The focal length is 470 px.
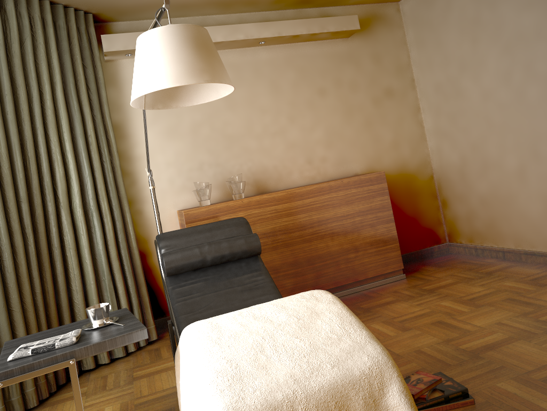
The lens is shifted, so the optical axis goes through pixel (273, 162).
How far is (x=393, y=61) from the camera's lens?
4536 mm

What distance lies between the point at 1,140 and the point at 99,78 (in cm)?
97

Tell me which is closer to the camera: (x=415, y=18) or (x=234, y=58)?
(x=234, y=58)

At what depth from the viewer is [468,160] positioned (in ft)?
13.4

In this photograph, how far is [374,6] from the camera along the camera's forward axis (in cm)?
453

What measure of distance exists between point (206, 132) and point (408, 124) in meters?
1.95

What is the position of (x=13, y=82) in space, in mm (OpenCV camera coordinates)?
(-1599, -496, 2904)

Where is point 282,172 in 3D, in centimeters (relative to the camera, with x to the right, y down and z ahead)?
(8, 8, 410)

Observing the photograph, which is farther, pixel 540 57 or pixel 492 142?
pixel 492 142

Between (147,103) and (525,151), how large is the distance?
2.79 metres

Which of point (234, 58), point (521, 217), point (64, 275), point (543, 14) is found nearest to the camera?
point (64, 275)

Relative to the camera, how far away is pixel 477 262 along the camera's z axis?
395cm

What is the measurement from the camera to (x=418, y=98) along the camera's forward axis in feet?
15.0

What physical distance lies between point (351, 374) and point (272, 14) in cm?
340

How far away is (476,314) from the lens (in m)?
2.74

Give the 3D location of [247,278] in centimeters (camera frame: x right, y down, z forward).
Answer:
(-14, 64, 264)

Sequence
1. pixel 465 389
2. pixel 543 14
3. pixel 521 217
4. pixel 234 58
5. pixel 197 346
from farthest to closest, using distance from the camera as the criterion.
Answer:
1. pixel 234 58
2. pixel 521 217
3. pixel 543 14
4. pixel 465 389
5. pixel 197 346

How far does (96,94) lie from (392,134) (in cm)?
263

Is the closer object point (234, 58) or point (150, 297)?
point (150, 297)

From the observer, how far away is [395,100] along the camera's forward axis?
4503mm

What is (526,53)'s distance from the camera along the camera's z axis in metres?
3.35

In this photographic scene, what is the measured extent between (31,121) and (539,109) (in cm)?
343

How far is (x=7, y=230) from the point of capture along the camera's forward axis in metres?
2.63
